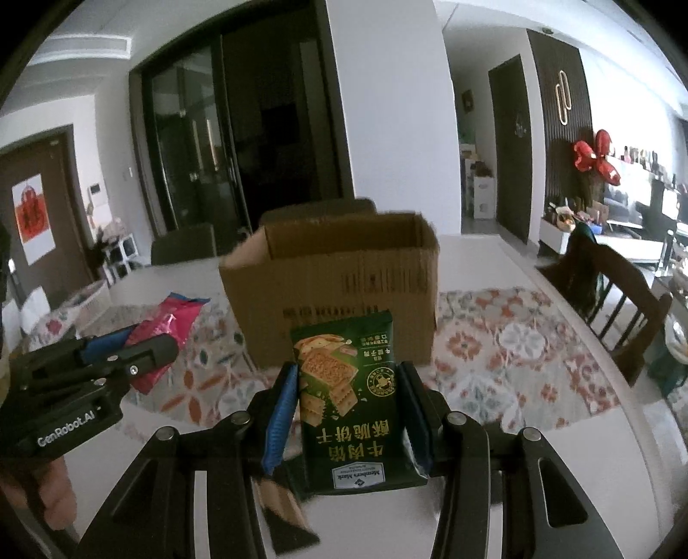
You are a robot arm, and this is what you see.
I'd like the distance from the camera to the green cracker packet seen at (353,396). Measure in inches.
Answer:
The green cracker packet seen at (353,396) sits about 4.2 in away.
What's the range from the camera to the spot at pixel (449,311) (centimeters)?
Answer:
The camera is 39.2 cm from the spot at pixel (449,311).
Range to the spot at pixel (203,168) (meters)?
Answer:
That's 1.468 m.
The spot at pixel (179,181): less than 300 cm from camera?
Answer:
yes
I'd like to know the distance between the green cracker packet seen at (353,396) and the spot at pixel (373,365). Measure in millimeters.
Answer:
It's about 17 mm.
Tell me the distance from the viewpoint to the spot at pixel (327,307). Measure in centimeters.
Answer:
Approximately 26.9 cm.
